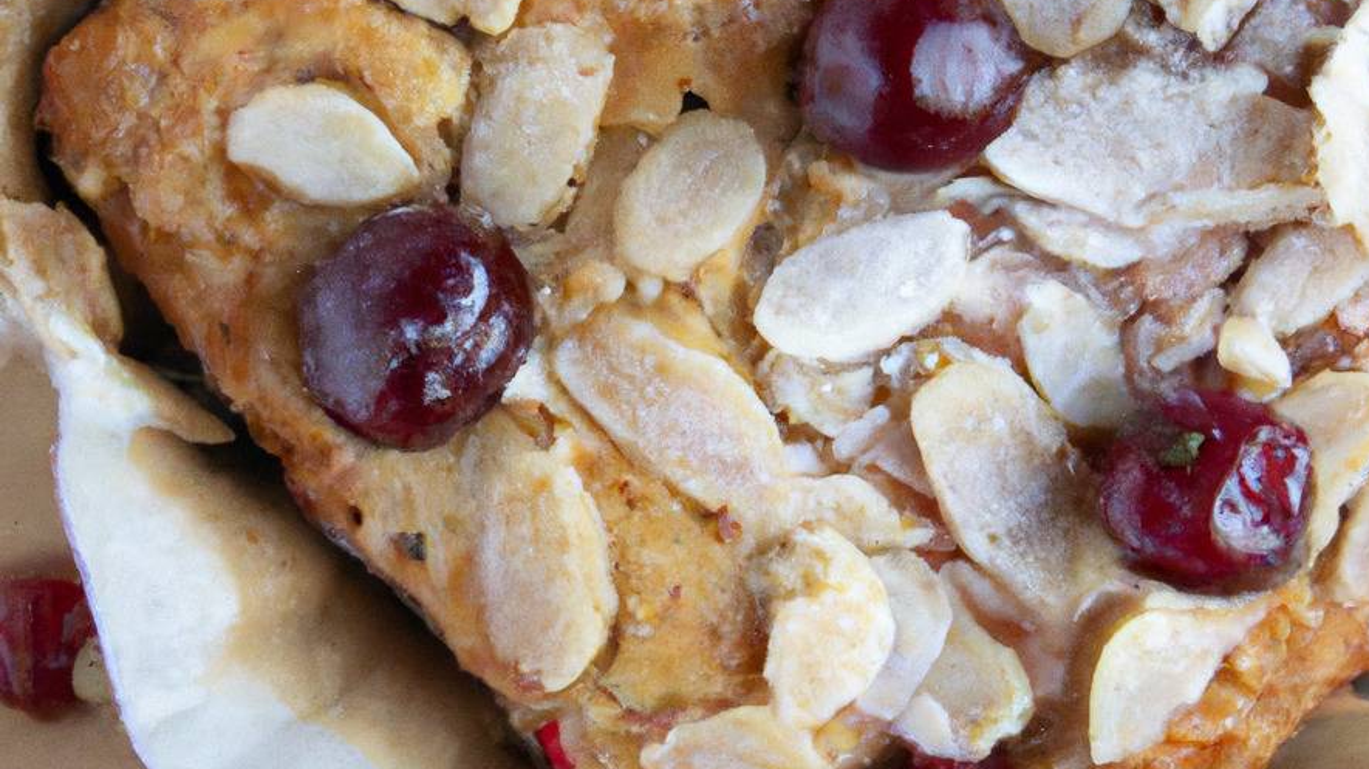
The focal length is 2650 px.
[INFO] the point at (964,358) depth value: 184 mm.
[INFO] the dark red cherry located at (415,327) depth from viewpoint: 171 mm.
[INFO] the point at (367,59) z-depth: 178 mm.
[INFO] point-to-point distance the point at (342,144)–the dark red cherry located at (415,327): 14 mm.
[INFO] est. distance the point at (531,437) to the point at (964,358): 30 mm.
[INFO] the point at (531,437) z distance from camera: 181 mm.
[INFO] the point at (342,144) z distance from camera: 176 mm.
